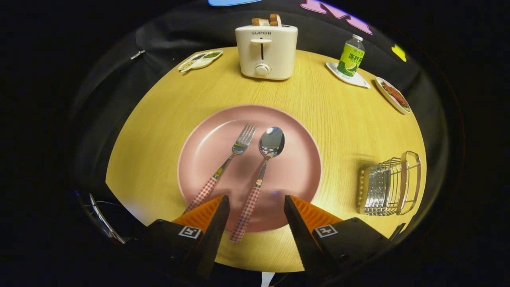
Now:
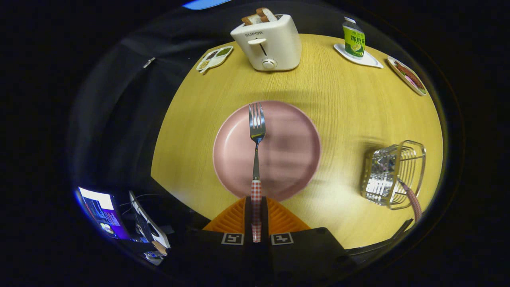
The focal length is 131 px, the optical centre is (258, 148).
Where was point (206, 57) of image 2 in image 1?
[192, 58]
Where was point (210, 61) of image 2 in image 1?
[195, 62]
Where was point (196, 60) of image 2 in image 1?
[180, 61]
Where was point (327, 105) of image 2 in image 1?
[319, 120]
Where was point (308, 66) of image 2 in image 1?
[300, 80]
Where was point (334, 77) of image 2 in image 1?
[326, 93]
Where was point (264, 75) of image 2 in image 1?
[252, 82]
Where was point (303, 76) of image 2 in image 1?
[295, 88]
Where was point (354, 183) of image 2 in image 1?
[350, 201]
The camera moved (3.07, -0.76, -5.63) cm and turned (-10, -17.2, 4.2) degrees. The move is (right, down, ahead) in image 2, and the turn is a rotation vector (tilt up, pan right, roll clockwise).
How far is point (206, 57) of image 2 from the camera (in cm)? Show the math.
Match in image 1: (192, 58)
Lens distortion: too large to triangulate
Estimated depth ≈ 40.7 cm
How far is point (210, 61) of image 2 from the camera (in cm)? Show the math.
Match in image 1: (195, 62)
Lens distortion: too large to triangulate
Estimated depth ≈ 37.3 cm
